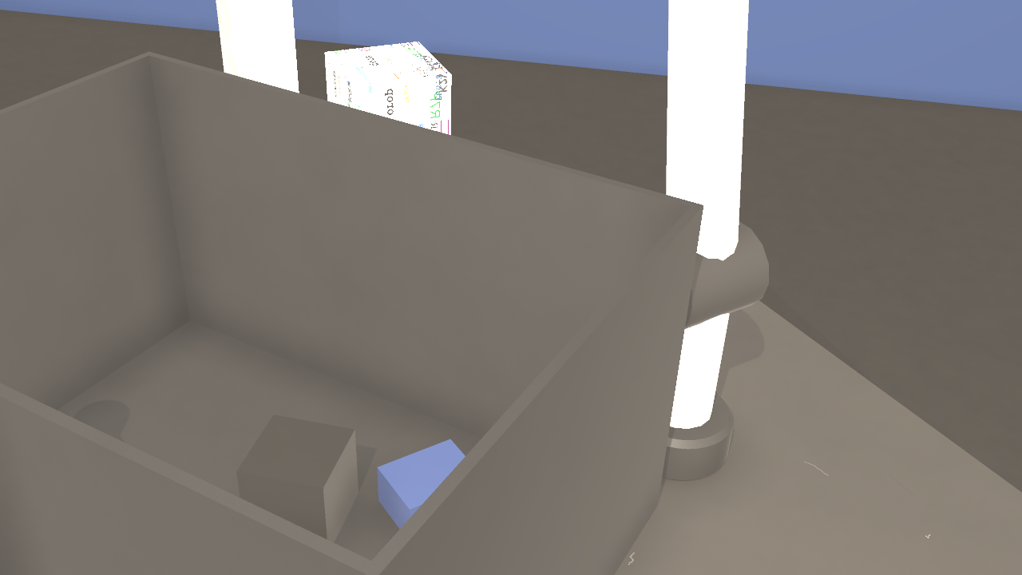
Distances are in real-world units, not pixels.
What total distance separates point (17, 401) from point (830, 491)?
50.5 centimetres

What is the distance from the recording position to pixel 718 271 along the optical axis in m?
0.626

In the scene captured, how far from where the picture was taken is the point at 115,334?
76.3cm

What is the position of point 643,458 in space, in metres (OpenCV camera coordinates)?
(0.077, 0.098, 0.611)

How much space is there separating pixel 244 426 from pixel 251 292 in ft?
0.343

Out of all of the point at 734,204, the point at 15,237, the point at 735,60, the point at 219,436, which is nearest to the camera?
the point at 735,60

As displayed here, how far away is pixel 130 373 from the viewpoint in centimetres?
77.2

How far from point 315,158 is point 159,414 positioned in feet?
0.706

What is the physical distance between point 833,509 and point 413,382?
11.48 inches

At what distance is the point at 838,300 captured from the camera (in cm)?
244.1

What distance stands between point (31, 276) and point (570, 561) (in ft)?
1.299

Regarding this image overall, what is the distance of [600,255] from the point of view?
23.81 inches

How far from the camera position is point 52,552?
0.451 meters

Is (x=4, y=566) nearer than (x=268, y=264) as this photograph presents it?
Yes

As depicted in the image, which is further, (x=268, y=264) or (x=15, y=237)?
(x=268, y=264)

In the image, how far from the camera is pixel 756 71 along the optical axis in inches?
138.71

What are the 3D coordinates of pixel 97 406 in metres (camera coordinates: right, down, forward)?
(-0.290, 0.083, 0.740)

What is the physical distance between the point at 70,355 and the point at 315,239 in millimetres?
190

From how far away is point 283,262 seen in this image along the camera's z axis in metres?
0.743

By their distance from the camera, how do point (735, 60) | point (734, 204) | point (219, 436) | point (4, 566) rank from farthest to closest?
point (219, 436) → point (734, 204) → point (735, 60) → point (4, 566)

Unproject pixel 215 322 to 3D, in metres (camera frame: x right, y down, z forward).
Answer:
(-0.228, 0.027, 0.815)

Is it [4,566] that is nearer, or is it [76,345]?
[4,566]

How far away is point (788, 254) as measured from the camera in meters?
2.610
